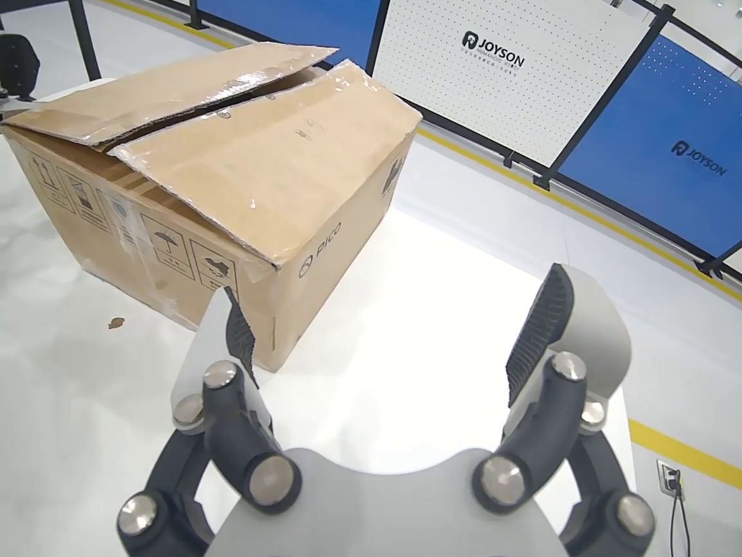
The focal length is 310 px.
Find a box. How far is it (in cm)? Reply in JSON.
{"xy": [249, 169], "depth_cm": 21.1}
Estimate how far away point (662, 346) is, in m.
1.556
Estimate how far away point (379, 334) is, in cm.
36.4
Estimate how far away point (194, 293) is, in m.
0.244
